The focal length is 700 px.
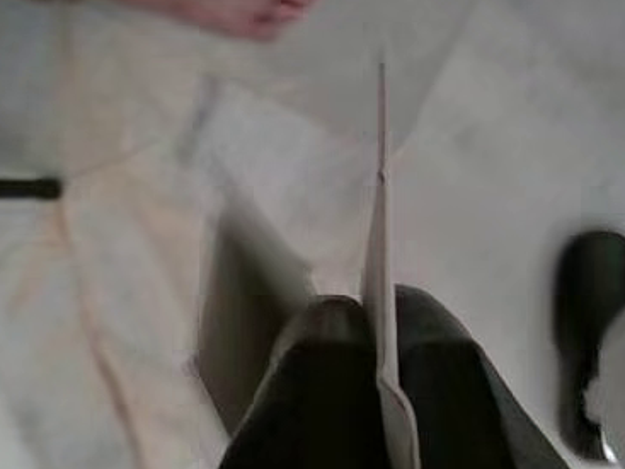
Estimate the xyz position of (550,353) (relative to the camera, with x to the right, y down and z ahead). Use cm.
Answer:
(21.4, 10.8, 61.9)

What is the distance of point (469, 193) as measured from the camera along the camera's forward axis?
0.63 metres

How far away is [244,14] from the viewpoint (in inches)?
26.08

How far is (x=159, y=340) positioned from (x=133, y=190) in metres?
0.16

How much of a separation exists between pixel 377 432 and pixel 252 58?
2.130 ft

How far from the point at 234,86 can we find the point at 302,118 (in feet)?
0.25

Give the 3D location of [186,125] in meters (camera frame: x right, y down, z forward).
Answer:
(-0.126, -0.108, 0.704)

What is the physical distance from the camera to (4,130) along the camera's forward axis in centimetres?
79.4

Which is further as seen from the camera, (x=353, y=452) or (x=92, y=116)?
(x=92, y=116)

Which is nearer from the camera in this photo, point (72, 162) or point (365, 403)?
point (365, 403)

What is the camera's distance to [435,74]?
0.64 m

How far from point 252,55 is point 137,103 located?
0.442ft

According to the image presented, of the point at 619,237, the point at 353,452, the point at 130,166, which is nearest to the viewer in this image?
the point at 353,452

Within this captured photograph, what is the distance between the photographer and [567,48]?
0.61 metres

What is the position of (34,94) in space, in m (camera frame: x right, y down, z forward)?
(-0.308, -0.154, 0.779)

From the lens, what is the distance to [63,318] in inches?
29.93

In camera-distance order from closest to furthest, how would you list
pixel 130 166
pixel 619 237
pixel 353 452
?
pixel 353 452
pixel 619 237
pixel 130 166

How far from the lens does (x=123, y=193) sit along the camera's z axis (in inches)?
28.74

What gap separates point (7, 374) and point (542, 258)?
598 mm

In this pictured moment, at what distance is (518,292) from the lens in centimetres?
62.5

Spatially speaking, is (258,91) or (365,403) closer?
(365,403)

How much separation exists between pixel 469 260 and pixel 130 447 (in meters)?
0.41

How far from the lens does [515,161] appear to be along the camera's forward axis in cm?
62.5
